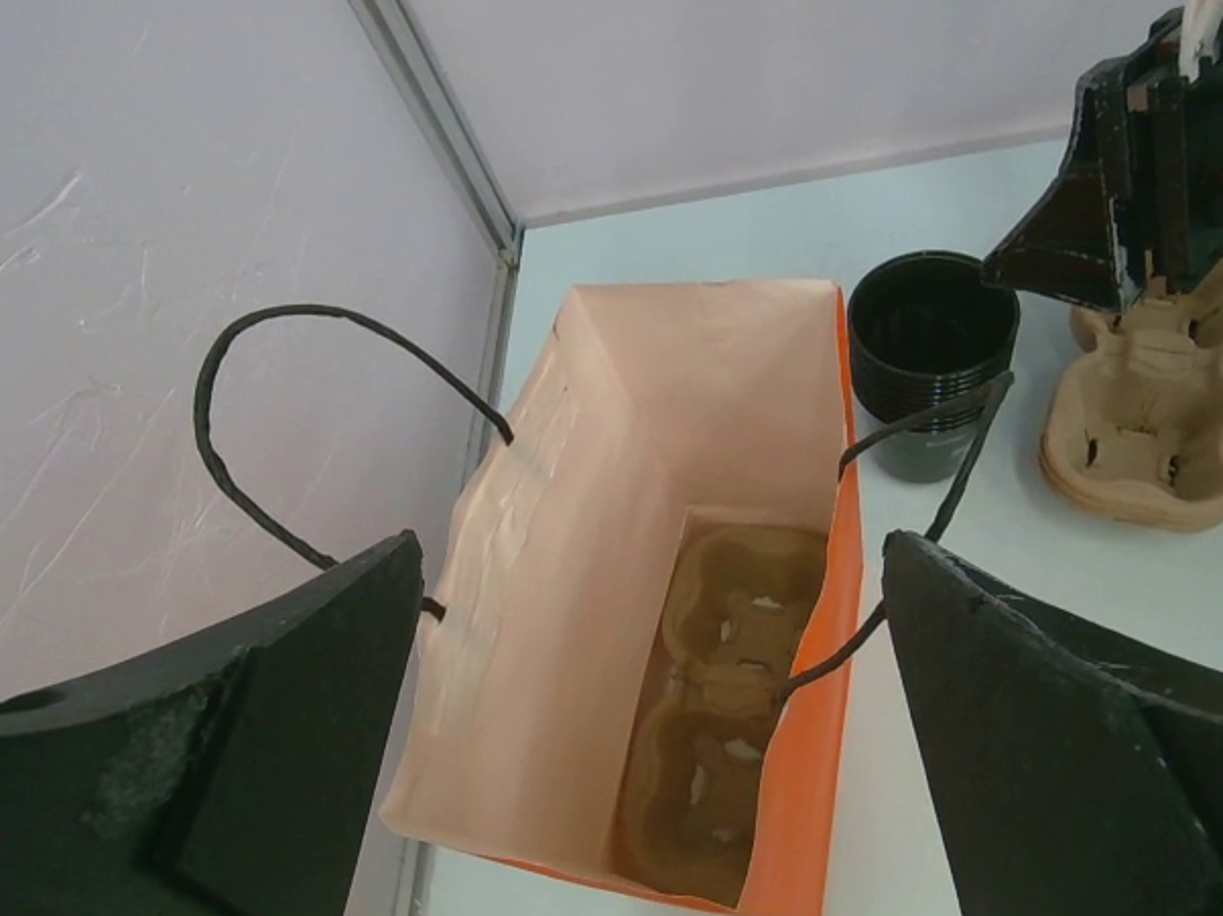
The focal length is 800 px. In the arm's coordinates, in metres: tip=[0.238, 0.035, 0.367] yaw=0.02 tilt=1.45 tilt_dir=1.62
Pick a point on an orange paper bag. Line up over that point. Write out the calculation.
Orange paper bag: pixel (679, 405)
Going straight down, the gripper lands at: (812, 821)
Offset right in the image ~ -0.031 m
Offset up in the image ~ 0.163 m
Image right, in the arm's axes = (cos(yaw), sin(yaw)) = (cos(0.02), sin(0.02)) = (1.000, 0.020)
Image up, in the arm's axes = (-sin(yaw), cos(yaw)) = (-0.020, 1.000)
Move = offset right * image right + offset up * image up = -0.031 * (1.000, 0.020) + 0.163 * (-0.020, 1.000) = (-0.034, 0.162) m
Target = tip + move = (0.238, 0.035) + (-0.034, 0.162) = (0.204, 0.197) m
Distance to move = sqrt((-0.034)**2 + 0.162**2) = 0.166 m
Already lined up (within 0.02 m)? 0.166 >= 0.02, so no
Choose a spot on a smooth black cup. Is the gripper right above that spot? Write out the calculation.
Smooth black cup: pixel (931, 334)
Going straight down, the gripper lands at: (812, 821)
Offset right in the image ~ 0.105 m
Offset up in the image ~ 0.249 m
Image right, in the arm's axes = (cos(yaw), sin(yaw)) = (cos(0.02), sin(0.02)) = (1.000, 0.020)
Image up, in the arm's axes = (-sin(yaw), cos(yaw)) = (-0.020, 1.000)
Move = offset right * image right + offset up * image up = 0.105 * (1.000, 0.020) + 0.249 * (-0.020, 1.000) = (0.100, 0.251) m
Target = tip + move = (0.238, 0.035) + (0.100, 0.251) = (0.338, 0.286) m
Distance to move = sqrt(0.100**2 + 0.251**2) = 0.270 m
Lined up (within 0.02 m)? 0.270 >= 0.02, so no
